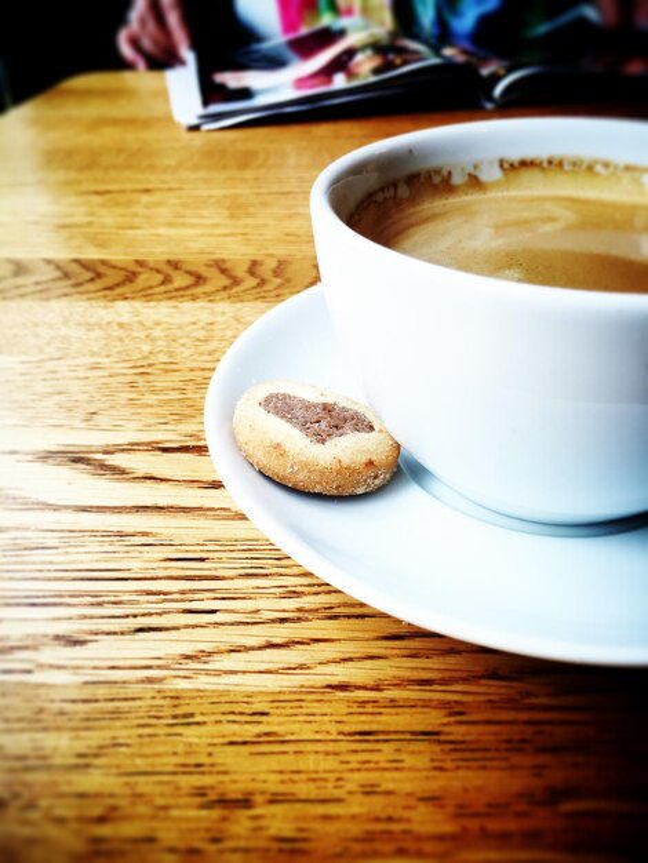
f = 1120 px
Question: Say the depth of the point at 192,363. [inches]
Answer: Approximately 18.7 inches.

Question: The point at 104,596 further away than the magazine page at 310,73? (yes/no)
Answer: No

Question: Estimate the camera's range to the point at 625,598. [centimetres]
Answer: It's about 36.4 centimetres away.

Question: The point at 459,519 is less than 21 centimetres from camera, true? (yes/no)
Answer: No

